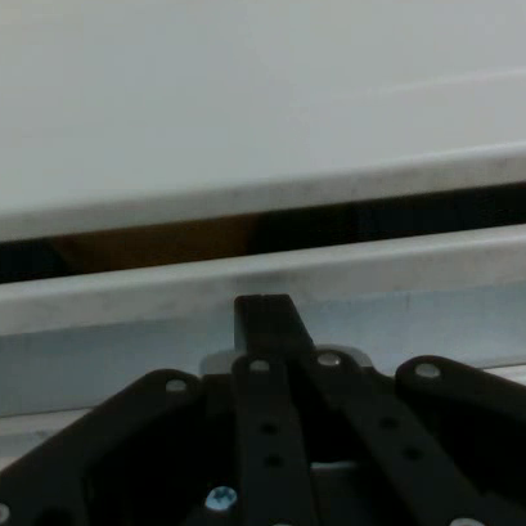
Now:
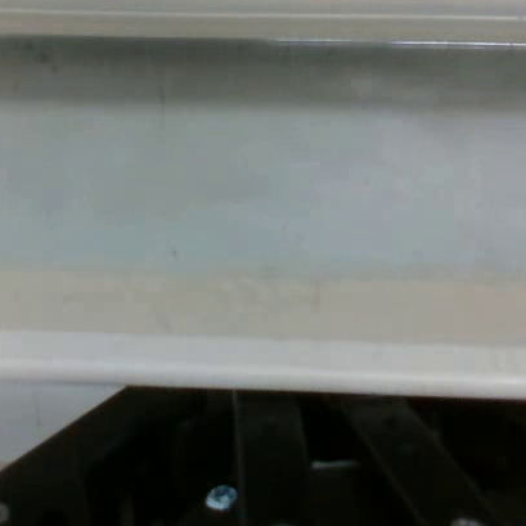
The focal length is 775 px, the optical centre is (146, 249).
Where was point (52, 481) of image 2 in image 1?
on the gripper
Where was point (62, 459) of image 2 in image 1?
on the gripper
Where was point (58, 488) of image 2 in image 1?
on the gripper
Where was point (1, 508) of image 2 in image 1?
on the gripper
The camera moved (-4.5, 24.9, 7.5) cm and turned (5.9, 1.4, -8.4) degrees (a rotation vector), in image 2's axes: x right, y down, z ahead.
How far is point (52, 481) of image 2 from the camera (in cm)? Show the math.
Same point in image 1: it moves with the camera, so can't triangulate
Depth by eye ≈ 11.4 cm
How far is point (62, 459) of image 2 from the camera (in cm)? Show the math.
Same point in image 1: it moves with the camera, so can't triangulate
Depth by eye ≈ 11.9 cm
